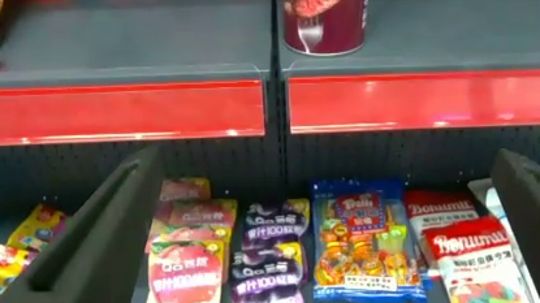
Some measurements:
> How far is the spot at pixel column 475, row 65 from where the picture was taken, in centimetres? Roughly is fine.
28 centimetres.
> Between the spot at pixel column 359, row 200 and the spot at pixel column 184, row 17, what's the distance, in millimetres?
It comes to 432 millimetres.
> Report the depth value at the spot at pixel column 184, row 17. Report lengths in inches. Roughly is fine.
I'd estimate 16 inches.
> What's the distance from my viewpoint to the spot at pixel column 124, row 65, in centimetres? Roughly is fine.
Somewhere near 32 centimetres.
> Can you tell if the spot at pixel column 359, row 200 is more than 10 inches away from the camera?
yep
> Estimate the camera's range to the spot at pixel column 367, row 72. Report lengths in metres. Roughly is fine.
About 0.29 metres from the camera.
